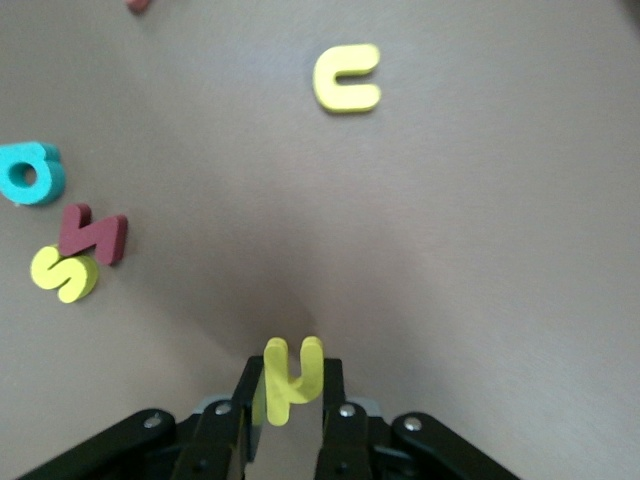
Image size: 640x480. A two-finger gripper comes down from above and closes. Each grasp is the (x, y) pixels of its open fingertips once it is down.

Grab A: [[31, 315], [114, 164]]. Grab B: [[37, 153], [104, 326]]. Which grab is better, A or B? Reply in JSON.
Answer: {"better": "A", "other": "slips"}

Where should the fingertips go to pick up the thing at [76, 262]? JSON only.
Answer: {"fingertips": [[53, 312], [114, 182]]}

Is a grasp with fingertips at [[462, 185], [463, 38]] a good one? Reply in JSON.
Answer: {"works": false, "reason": "misses"}

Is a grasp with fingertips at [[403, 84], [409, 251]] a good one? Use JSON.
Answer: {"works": false, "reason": "misses"}

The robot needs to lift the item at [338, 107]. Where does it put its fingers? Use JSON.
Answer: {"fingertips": [[289, 85], [404, 81]]}

